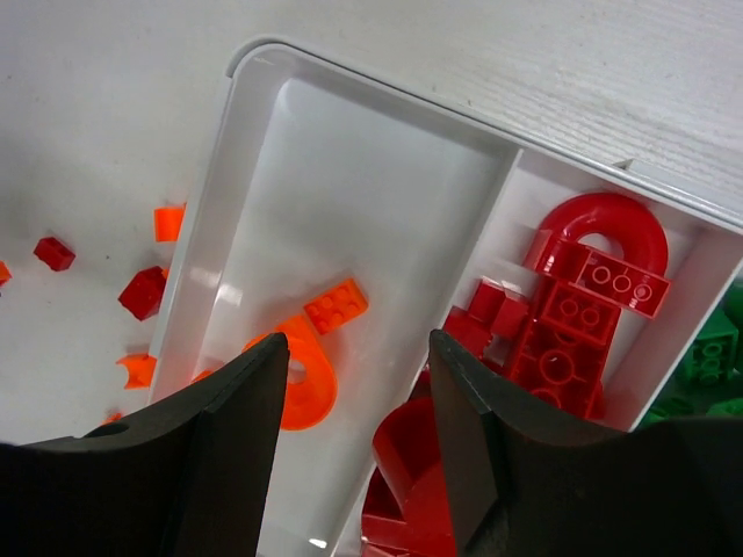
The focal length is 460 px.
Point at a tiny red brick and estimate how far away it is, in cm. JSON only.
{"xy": [52, 252], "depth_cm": 22.8}
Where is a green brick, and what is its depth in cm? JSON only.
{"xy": [708, 364], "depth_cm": 17.1}
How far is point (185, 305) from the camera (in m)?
0.194
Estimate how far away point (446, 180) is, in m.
0.189
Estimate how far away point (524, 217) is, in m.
0.186
